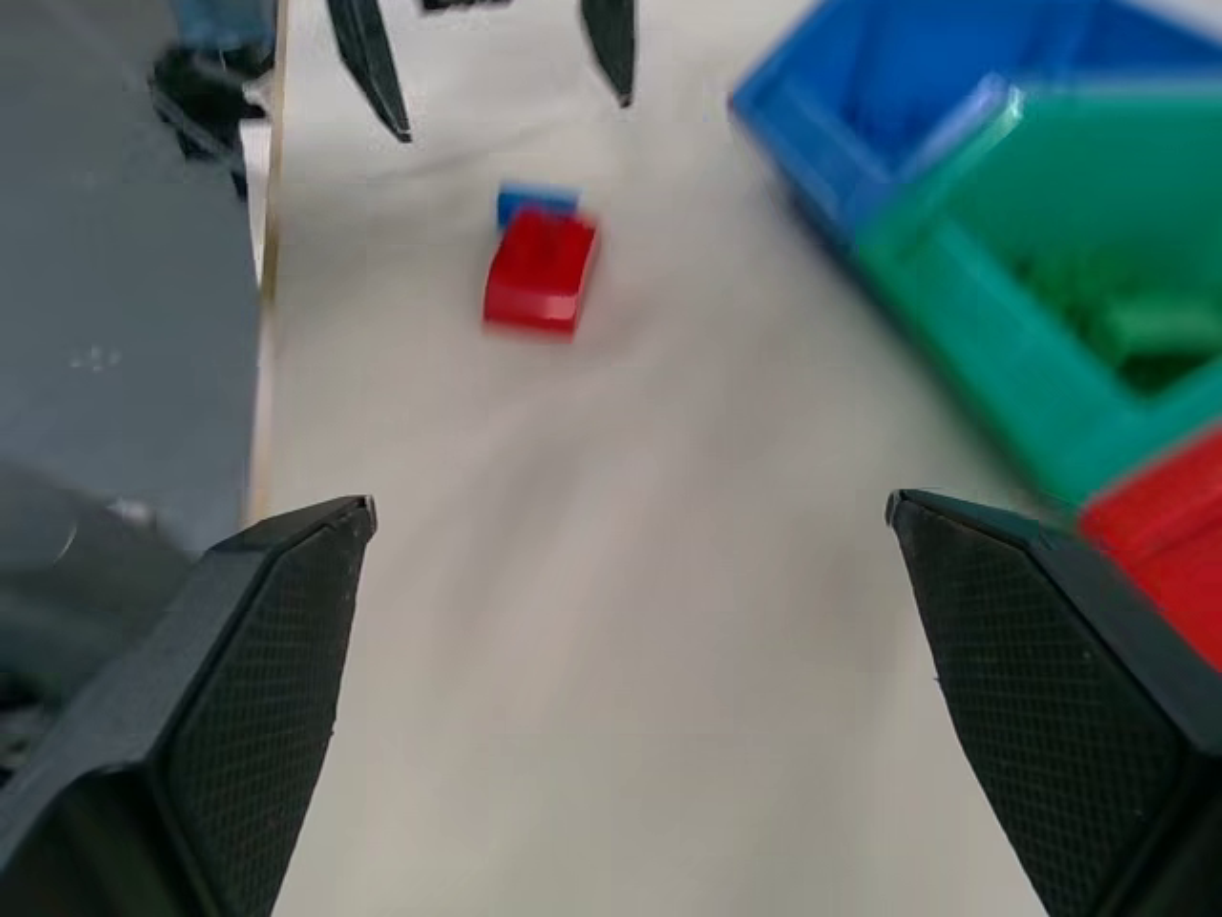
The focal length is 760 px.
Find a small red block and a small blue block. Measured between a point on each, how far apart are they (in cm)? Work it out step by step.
Small red block: at (541, 266), depth ~ 25.6 cm
Small blue block: at (516, 195), depth ~ 28.8 cm
Difference across the image ~ 3.7 cm
Depth difference = 28.8 - 25.6 = 3.2 cm
Total distance = sqrt(difference across the image**2 + depth difference**2) = sqrt(3.7**2 + 3.2**2) = 4.9 cm
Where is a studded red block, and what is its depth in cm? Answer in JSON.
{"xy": [1156, 524], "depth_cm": 17.3}
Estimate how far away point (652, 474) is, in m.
0.218
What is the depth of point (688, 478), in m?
0.218
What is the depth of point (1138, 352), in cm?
21.8
